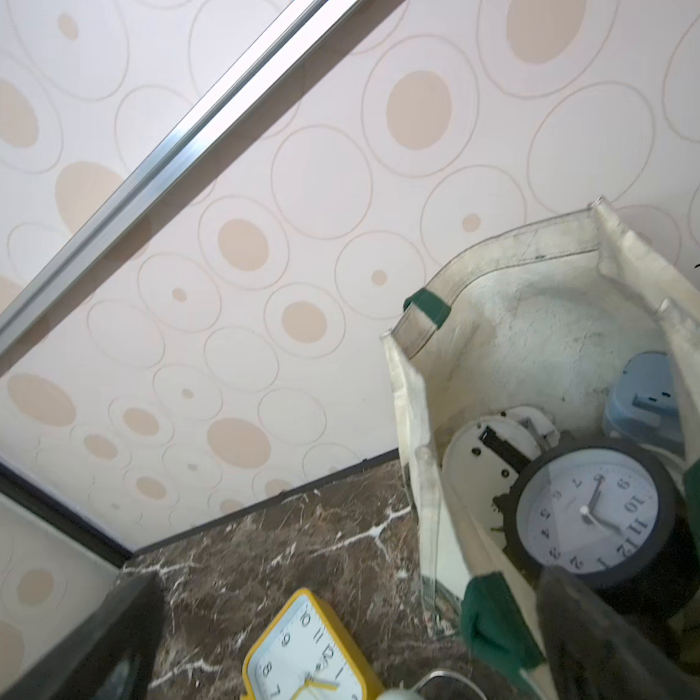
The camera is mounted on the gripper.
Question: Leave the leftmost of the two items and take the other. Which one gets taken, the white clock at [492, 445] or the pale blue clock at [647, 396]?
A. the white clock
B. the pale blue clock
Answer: B.

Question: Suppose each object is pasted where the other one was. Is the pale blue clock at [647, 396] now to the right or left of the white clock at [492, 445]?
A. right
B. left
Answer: B.

